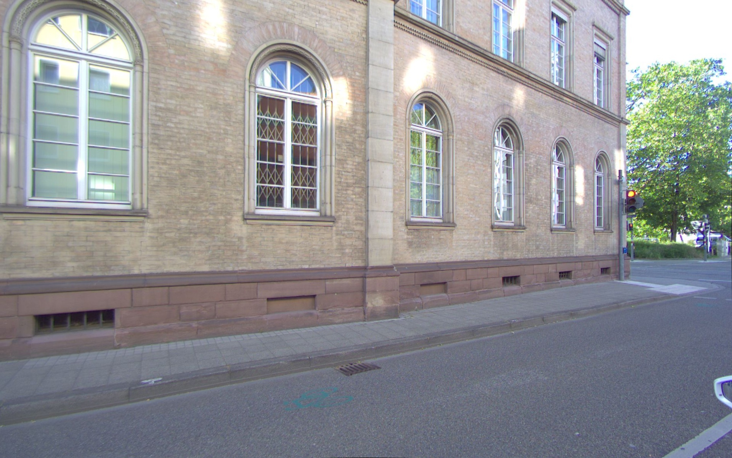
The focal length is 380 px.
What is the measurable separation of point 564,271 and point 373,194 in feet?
27.6

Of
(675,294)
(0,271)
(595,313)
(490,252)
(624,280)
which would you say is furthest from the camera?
(624,280)

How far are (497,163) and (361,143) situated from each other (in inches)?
197

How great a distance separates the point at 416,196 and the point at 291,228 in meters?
3.25

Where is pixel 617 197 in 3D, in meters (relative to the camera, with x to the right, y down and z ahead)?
(9.25, -1.23, 13.98)

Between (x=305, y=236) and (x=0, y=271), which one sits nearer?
(x=0, y=271)

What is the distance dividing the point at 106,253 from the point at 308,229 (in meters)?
2.89

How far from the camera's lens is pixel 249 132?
19.8ft

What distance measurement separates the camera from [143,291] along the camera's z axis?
5239 mm

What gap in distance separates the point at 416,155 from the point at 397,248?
2248 millimetres

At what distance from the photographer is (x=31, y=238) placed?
4.73 metres

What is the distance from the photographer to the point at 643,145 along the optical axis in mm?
27509

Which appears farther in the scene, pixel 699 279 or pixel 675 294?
pixel 699 279

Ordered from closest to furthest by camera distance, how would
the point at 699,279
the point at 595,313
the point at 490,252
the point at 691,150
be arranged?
1. the point at 595,313
2. the point at 490,252
3. the point at 699,279
4. the point at 691,150

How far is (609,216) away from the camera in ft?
46.9

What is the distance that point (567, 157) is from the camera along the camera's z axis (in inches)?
487

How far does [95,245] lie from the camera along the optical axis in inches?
200

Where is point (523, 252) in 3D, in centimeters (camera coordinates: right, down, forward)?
(439, 56, 1066)

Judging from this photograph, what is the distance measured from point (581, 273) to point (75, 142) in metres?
13.8

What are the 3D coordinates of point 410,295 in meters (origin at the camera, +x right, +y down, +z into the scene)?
(0.86, 1.28, 7.86)

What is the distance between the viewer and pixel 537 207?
1114 cm

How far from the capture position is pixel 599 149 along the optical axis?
13.9 m

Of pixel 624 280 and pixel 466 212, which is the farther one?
pixel 624 280
